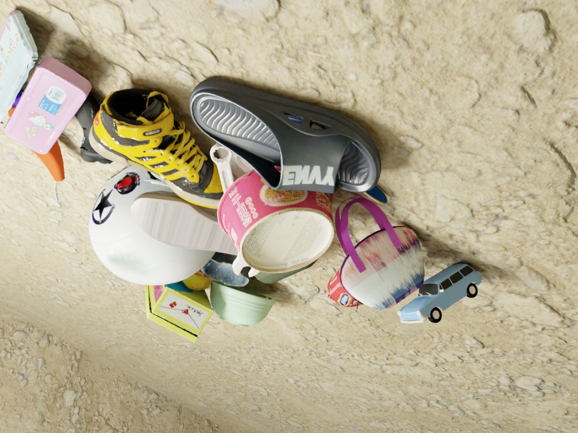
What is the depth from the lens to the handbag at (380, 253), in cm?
82.9
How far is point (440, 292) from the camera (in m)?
0.83
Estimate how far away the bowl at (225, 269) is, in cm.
113.4
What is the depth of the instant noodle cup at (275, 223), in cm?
80.2
